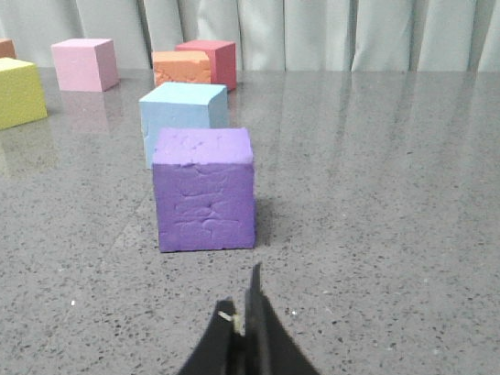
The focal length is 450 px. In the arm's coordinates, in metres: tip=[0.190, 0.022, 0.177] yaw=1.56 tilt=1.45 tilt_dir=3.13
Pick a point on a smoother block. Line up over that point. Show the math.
Smoother block: pixel (176, 104)
Where the gripper would land: (246, 333)
Error right in the picture ~ -0.051 m
Error up in the picture ~ 0.270 m
Picture right, in the arm's axes = (cos(yaw), sin(yaw)) = (cos(1.56), sin(1.56)) = (0.011, 1.000)
Picture up, in the arm's axes = (-sin(yaw), cos(yaw)) = (-1.000, 0.011)
Move = error right * picture right + error up * picture up = -0.051 * (0.011, 1.000) + 0.270 * (-1.000, 0.011) = (-0.271, -0.048) m
Target = tip + move = (0.190, 0.022) + (-0.271, -0.048) = (-0.081, -0.026) m
Length of the move = sqrt((-0.271)**2 + (-0.048)**2) = 0.275 m
Lined up before moving (within 0.02 m)? 0.275 >= 0.02, so no
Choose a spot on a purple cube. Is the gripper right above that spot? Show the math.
Purple cube: pixel (202, 165)
Where the gripper would land: (246, 333)
Error right in the picture ~ -0.023 m
Error up in the picture ~ 0.148 m
Picture right, in the arm's axes = (cos(yaw), sin(yaw)) = (cos(1.56), sin(1.56)) = (0.011, 1.000)
Picture up, in the arm's axes = (-sin(yaw), cos(yaw)) = (-1.000, 0.011)
Move = error right * picture right + error up * picture up = -0.023 * (0.011, 1.000) + 0.148 * (-1.000, 0.011) = (-0.148, -0.021) m
Target = tip + move = (0.190, 0.022) + (-0.148, -0.021) = (0.042, 0.001) m
Length of the move = sqrt((-0.148)**2 + (-0.021)**2) = 0.149 m
Lined up (within 0.02 m)? 0.149 >= 0.02, so no
